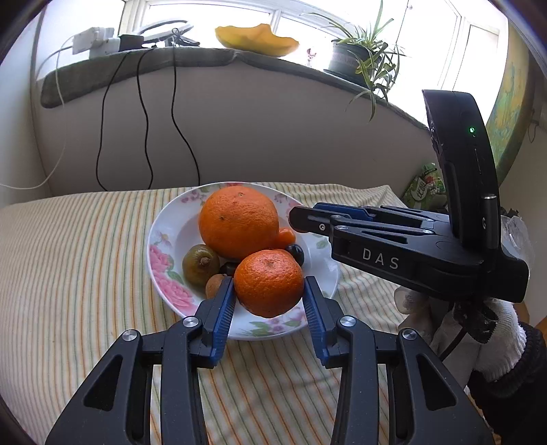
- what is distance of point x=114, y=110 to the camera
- Around 10.0 in.
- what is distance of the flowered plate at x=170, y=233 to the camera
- Around 7.1 in.
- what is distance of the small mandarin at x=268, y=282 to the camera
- Around 3.9 in.
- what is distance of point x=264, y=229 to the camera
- Around 6.6 in.
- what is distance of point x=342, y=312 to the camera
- Around 3.3 in.
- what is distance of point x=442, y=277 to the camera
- Around 2.5 in.
